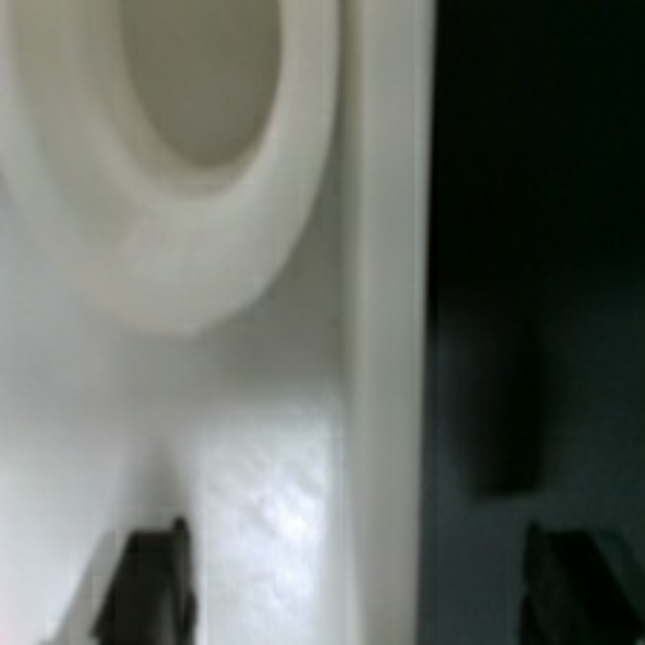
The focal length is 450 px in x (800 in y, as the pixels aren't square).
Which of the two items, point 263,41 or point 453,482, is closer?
point 263,41

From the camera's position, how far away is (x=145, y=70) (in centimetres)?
7.1

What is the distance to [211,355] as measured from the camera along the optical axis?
0.08m

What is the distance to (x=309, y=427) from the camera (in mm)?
87

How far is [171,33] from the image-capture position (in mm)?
70

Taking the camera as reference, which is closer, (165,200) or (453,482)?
(165,200)

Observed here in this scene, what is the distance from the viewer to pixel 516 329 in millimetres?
87

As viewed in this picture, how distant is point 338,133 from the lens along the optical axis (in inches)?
2.99

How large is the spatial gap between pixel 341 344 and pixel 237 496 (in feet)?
0.09

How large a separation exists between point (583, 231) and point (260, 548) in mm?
70

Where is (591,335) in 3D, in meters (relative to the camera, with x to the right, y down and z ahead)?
(0.051, 0.002, 0.089)

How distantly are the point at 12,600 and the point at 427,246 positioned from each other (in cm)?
8.9

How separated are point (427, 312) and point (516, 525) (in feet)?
0.12

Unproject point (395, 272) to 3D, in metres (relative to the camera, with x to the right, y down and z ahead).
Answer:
(0.012, -0.004, 0.077)

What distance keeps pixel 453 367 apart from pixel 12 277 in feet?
0.26

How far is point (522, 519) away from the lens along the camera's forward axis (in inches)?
3.80

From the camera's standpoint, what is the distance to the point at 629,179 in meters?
0.08

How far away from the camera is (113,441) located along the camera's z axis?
8.4 centimetres

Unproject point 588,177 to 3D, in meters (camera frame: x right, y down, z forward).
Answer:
(0.047, -0.014, 0.082)
